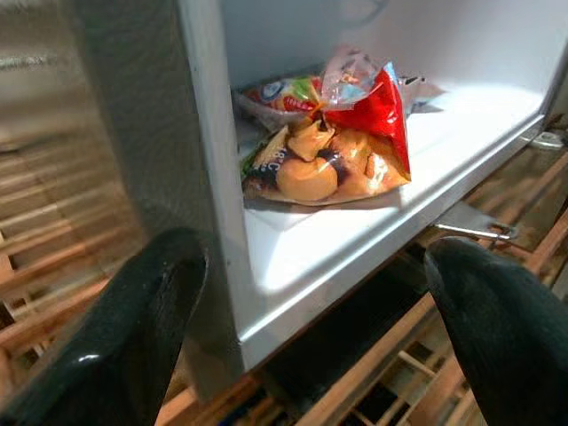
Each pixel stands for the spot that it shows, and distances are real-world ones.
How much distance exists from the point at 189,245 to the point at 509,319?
0.242 feet

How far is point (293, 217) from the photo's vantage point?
214 millimetres

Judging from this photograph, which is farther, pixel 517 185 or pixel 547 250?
pixel 517 185

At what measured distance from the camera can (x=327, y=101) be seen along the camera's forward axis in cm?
22.2

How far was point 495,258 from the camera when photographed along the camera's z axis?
7.9 cm

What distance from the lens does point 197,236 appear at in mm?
108

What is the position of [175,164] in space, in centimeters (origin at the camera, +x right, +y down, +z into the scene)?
(-3.0, -1.3, 9.6)

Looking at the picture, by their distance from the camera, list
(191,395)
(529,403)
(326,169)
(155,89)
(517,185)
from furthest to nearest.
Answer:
(517,185), (326,169), (191,395), (155,89), (529,403)

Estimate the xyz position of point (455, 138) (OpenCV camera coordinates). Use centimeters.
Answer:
(14.3, -6.5, 30.6)

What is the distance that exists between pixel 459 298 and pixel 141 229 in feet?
0.287

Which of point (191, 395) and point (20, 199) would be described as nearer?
point (191, 395)

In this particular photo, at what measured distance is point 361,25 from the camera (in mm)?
423

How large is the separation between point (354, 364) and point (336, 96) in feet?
0.502

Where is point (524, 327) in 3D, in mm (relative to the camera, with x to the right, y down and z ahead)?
(42, 20, 63)

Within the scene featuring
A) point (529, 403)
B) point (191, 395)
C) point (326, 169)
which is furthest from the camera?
point (326, 169)

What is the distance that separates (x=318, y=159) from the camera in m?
0.202

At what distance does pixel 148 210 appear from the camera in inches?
4.03

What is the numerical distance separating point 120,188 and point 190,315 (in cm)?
4.2

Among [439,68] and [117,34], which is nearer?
[117,34]

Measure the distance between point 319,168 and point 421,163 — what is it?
110mm

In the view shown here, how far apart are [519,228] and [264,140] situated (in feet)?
0.642

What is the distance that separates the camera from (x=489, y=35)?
356 mm

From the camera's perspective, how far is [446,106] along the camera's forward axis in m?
0.357
